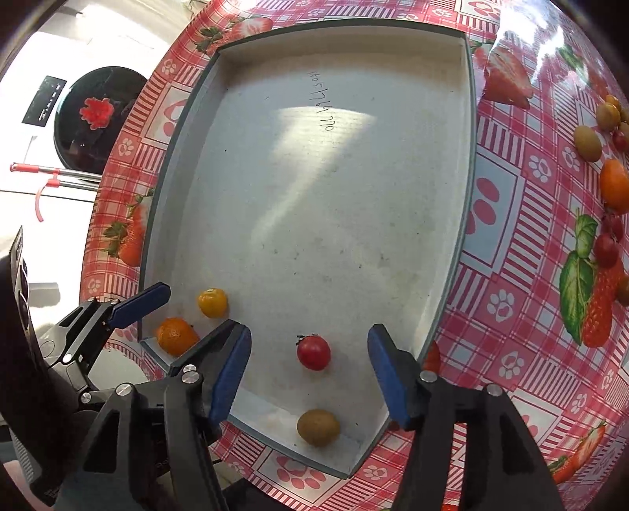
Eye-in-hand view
How far is pixel (113, 296) located from the red cherry tomato at pixel (313, 353) in cm? No need to be exact. Just the number.
Answer:
25
I want to know how far the red cherry tomato at pixel (313, 353) is from the camera. Measure in cm. No need to be exact. Just the number.
Answer:
13
Report the point-to-point distance between the brownish-green fruit at pixel (317, 427) and pixel (415, 320). Measure in cm. No need to be exact. Just the number.
Answer:
9
